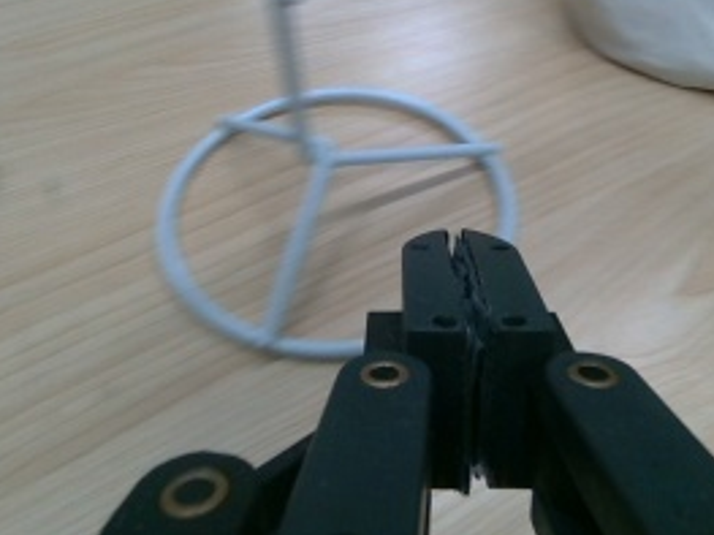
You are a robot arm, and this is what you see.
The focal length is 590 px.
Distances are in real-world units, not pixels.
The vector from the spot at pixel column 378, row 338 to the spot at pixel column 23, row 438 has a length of 14.5 centimeters.
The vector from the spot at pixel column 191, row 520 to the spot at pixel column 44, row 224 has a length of 21.3 centimeters.
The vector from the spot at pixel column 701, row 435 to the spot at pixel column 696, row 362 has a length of 2.6 centimeters.
